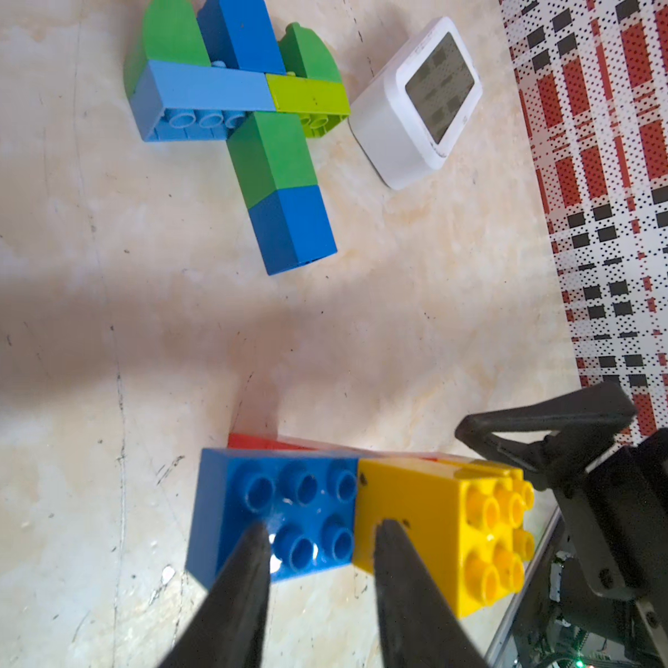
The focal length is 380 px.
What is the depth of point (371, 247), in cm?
29.3
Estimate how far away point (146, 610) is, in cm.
16.8
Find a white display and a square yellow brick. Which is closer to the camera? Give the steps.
White display: pixel (413, 109), depth: about 26.6 cm
Square yellow brick: pixel (457, 506), depth: about 10.0 cm
Depths: 10.0 < 26.6
Closer: square yellow brick
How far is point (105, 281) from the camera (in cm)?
17.1
